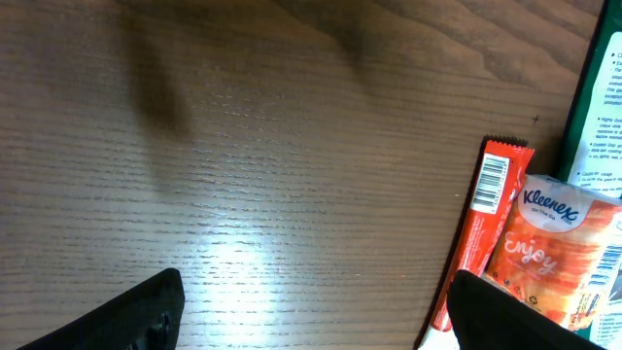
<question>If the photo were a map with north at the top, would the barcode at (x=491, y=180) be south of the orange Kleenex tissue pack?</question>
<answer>no</answer>
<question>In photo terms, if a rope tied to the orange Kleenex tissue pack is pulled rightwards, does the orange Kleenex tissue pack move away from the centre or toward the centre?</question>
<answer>away from the centre</answer>
